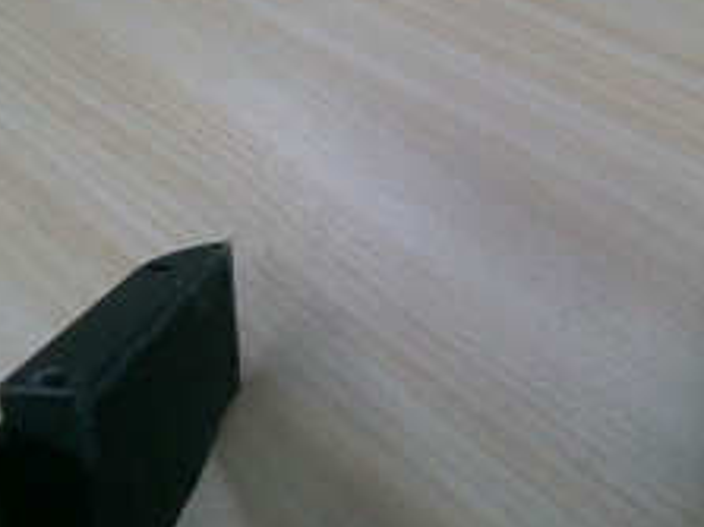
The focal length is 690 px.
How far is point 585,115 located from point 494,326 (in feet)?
0.15

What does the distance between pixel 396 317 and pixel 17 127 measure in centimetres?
8.1

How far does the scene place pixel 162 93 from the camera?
136mm

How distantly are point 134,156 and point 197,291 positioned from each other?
2.33 inches

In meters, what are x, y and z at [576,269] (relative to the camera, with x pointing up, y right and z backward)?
(-0.001, 0.037, -0.110)

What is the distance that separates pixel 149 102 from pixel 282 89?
0.03m

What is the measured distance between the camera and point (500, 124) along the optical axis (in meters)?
0.12

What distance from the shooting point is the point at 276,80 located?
134 millimetres

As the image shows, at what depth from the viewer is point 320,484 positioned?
3.95 inches

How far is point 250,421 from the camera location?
106 millimetres

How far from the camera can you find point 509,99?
126 millimetres

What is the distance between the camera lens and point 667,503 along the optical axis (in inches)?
3.64

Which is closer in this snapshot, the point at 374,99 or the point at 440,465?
the point at 440,465

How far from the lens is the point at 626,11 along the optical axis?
13.3 centimetres

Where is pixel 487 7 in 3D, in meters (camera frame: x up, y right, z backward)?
(0.053, 0.028, -0.137)

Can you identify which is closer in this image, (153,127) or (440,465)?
(440,465)

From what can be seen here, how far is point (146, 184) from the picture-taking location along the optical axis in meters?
0.13

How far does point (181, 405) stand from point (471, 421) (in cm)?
4.4

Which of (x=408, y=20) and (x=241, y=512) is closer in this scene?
(x=241, y=512)

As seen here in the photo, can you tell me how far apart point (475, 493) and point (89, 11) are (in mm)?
122

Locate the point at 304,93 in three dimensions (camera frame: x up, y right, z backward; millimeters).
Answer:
(33, -9, -132)
